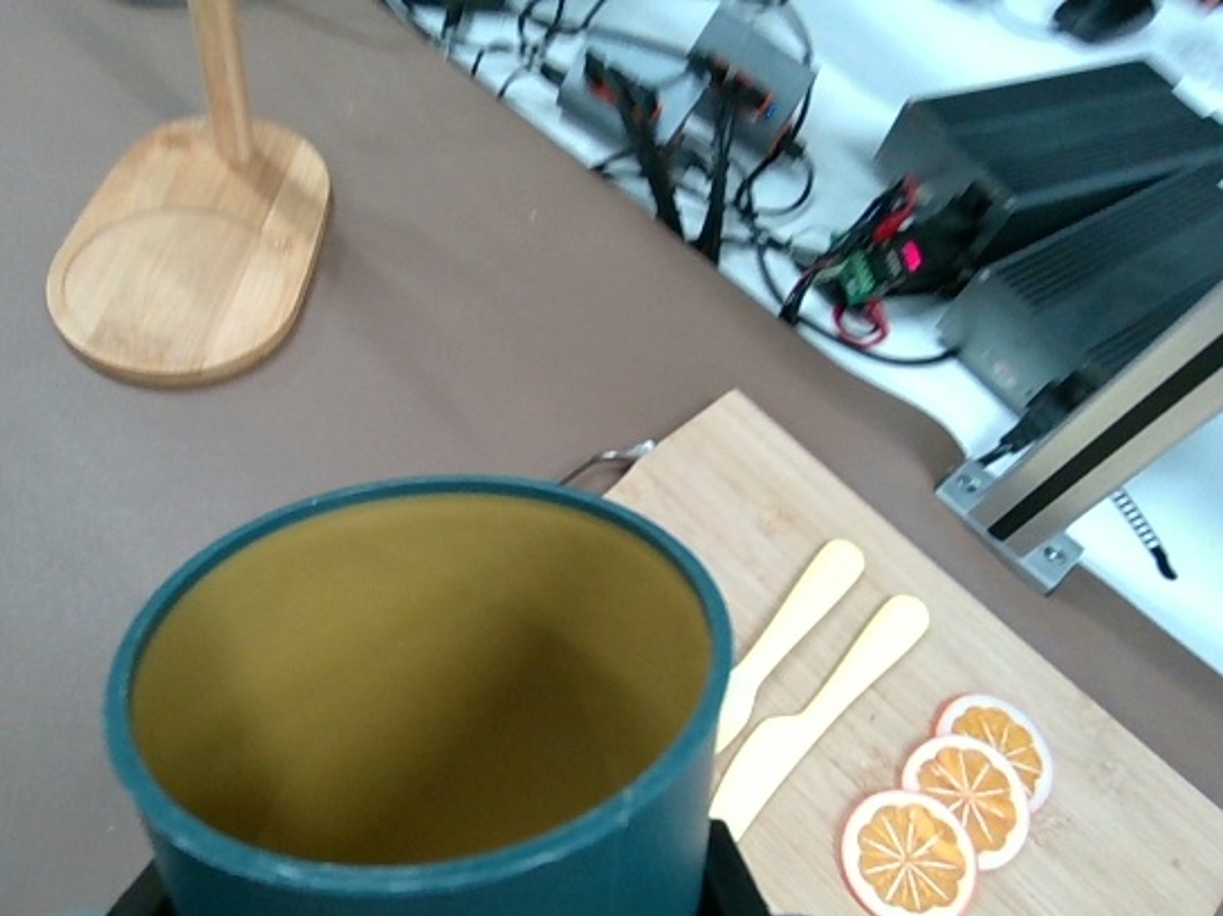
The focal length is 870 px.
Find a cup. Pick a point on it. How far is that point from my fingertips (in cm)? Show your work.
Where the fingertips would meet: at (457, 877), depth ≈ 16.4 cm
Cup: at (411, 712), depth ≈ 16.0 cm
Forward = object depth − fingertip depth = 16.0 − 16.4 = -0.4 cm
Right of the fingertips ≈ -0.8 cm
Down from the fingertips ≈ -3.2 cm
Straight-line distance = √(forward² + right² + down²) = √((-0.4)² + (-0.8)² + (-3.2)²) = 3.3 cm
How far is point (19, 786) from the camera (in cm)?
35.5
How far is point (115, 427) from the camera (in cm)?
44.6
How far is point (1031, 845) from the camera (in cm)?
38.3
